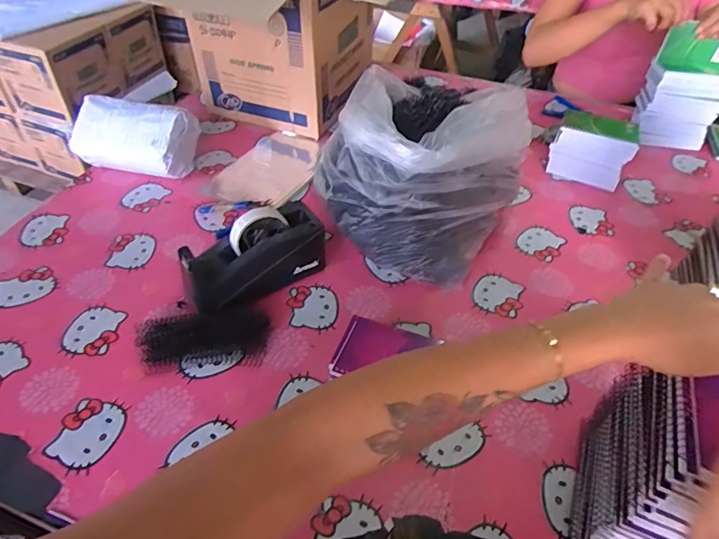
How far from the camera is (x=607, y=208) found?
0.898 m

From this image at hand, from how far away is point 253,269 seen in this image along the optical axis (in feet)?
2.186

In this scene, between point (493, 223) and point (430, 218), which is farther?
point (493, 223)

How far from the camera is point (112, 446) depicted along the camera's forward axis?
1.811 ft

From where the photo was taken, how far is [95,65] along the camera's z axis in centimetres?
207.1

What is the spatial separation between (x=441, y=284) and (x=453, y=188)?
149 mm

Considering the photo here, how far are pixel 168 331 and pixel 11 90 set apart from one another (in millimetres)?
2000

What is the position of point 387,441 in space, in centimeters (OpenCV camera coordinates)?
(1.9, 11.6, 32.1)

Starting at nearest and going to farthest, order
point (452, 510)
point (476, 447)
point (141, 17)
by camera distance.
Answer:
point (452, 510), point (476, 447), point (141, 17)

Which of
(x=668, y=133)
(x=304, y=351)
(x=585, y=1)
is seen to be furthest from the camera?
(x=585, y=1)

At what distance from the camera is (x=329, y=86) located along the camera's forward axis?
0.990 meters

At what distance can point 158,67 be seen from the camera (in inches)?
95.58

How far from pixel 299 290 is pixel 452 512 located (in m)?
0.366

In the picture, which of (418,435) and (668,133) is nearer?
(418,435)

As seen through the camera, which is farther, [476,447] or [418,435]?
[476,447]

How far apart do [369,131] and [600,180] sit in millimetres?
518

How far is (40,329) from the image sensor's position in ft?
2.199

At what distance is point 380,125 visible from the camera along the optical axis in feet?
2.068

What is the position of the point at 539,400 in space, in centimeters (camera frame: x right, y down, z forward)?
(22.9, 16.7, 60.6)

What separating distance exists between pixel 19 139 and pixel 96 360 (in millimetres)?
2136

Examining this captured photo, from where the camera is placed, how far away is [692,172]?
3.256 feet

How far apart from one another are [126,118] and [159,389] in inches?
21.13

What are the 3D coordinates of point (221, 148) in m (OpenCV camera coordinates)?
(-0.297, -0.262, 1.027)
